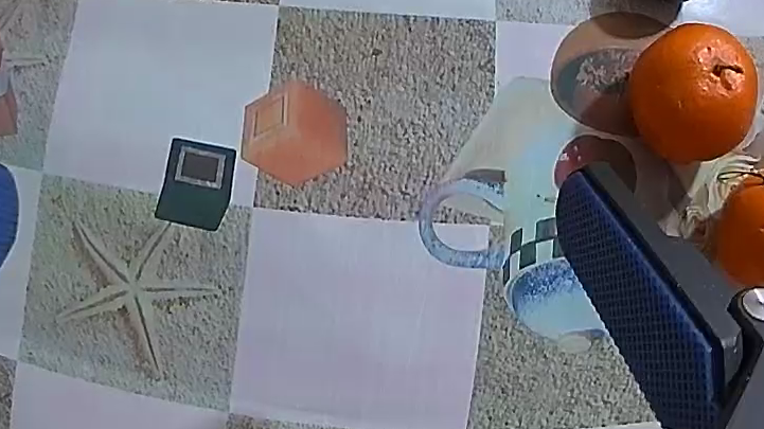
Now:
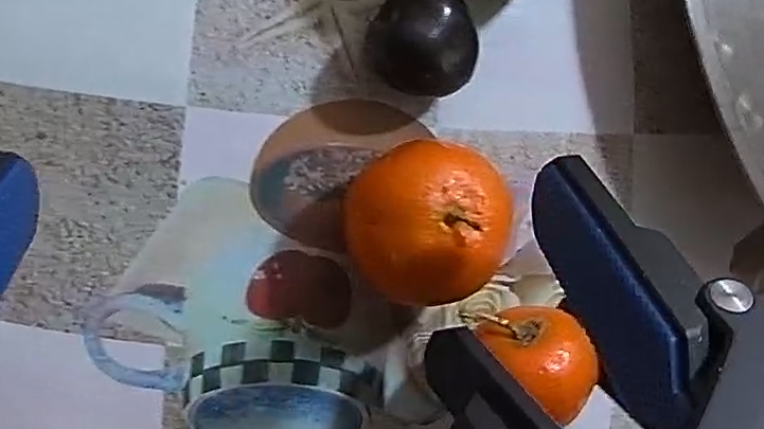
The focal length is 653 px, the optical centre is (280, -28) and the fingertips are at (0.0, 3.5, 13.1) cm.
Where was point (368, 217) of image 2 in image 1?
[654, 79]
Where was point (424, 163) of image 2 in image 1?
[691, 33]
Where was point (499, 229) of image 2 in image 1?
[751, 91]
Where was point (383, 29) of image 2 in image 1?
out of view
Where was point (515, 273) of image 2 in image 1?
[756, 155]
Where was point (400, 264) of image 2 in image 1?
[684, 112]
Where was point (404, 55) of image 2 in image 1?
out of view
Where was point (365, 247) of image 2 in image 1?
[653, 108]
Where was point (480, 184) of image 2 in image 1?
[734, 49]
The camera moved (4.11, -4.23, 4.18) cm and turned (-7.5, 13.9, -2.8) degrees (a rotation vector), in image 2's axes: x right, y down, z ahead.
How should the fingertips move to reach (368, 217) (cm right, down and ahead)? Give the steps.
Match in image 1: (654, 79)
Lens distortion: large, but it mostly cancels out here
Corrected for the turn = (654, 79) rotated by (7.5, -13.9, 2.8) degrees = (460, -1)
Disparity in y = -1 - 217 = -218 px
Pixels from centre = -1 - (-28) = 27 px
Depth = (focal length · move down - pixels from centre · move ahead) / disparity = (653 · (-4.23) - 27 · 4.18) / (-218) = (-2762.19 - 112.86) / (-218) = -2875.05 / (-218) = 13.2 cm
Right of the camera ≈ 1.9 cm
Down from the camera ≈ 5.3 cm
Offset = (right, down, depth) - fingertips = (1.9, 5.3, 13.2) - (0.0, 3.5, 13.1) = (1.9, 1.8, 0.1) cm
Between the fingers? maybe
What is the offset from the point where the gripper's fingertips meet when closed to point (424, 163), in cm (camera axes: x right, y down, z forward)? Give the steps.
Match in image 1: (691, 33)
Lens distortion: large, but it mostly cancels out here
Corrected for the turn = (691, 33) rotated by (7.5, -13.9, 2.8) degrees = (493, -41)
Disparity in y = -41 - 163 = -204 px
Pixels from centre = -41 - (-28) = -13 px
Depth = (focal length · move down - pixels from centre · move ahead) / disparity = (653 · (-4.23) - (-13) · 4.18) / (-204) = (-2762.19 - (-54.34)) / (-204) = -2707.85 / (-204) = 13.3 cm
Right of the camera ≈ 3.1 cm
Down from the camera ≈ 4.1 cm
Offset = (right, down, depth) - fingertips = (3.1, 4.1, 13.3) - (0.0, 3.5, 13.1) = (3.1, 0.6, 0.2) cm
Between the fingers? maybe
